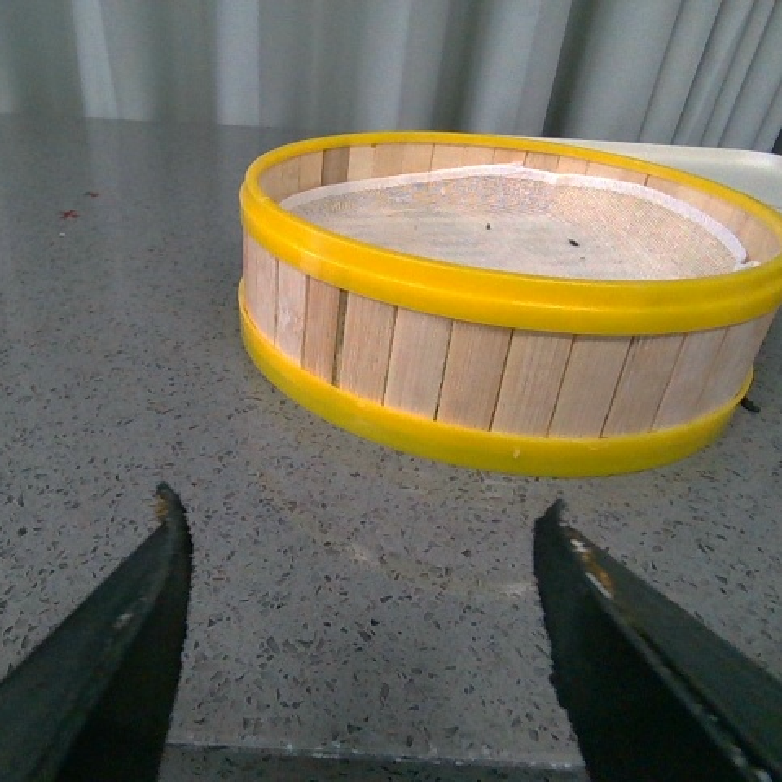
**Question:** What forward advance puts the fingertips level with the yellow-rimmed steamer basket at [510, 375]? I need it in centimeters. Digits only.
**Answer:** 9.8

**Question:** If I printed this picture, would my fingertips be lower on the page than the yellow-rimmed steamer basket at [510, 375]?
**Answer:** yes

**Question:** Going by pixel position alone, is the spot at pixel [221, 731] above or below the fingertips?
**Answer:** below

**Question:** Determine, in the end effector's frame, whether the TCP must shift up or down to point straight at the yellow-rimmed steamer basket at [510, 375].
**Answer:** down

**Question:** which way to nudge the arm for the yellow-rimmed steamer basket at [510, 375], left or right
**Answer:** right

